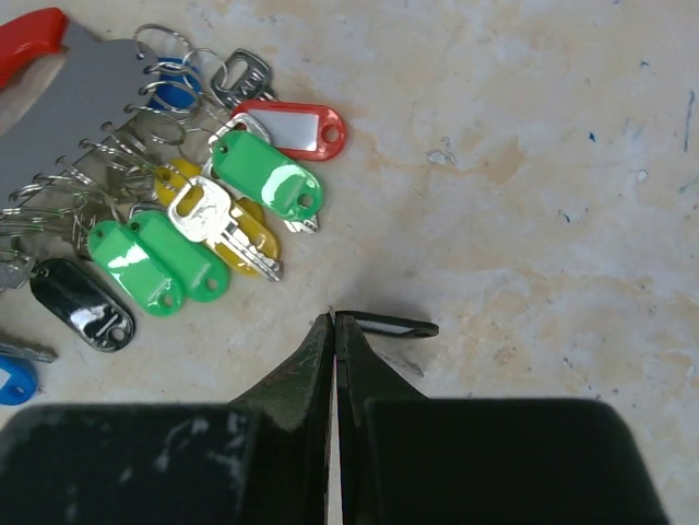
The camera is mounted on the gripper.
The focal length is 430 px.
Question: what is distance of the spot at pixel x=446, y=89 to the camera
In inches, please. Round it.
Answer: 7

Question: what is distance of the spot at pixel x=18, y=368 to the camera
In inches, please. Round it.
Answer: 7

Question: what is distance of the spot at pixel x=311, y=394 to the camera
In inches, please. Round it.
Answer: 3

